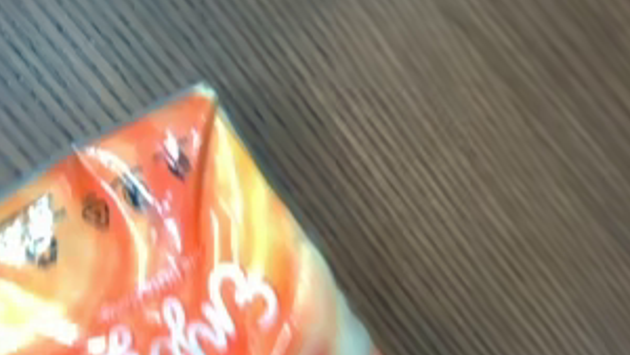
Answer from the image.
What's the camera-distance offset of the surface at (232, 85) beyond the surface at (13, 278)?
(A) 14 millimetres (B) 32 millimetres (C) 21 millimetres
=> (B) 32 millimetres
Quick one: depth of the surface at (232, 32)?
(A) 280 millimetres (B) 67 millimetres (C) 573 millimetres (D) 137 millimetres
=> (D) 137 millimetres
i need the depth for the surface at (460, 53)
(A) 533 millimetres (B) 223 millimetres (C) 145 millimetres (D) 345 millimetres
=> (C) 145 millimetres
